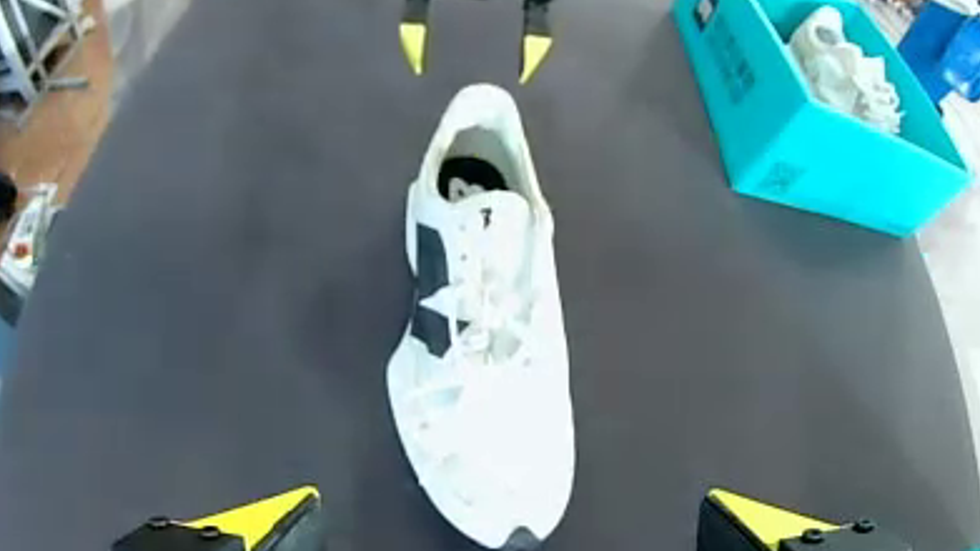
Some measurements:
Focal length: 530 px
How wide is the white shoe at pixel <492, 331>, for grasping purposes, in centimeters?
It's about 9.2 centimeters across.

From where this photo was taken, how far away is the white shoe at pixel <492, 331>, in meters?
I'd say 0.290 meters.

